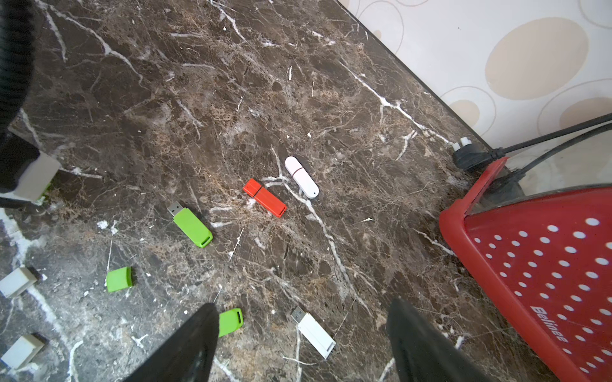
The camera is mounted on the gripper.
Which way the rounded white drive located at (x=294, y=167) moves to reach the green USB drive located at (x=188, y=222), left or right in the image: left.
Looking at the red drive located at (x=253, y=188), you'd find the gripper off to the right in this shot.
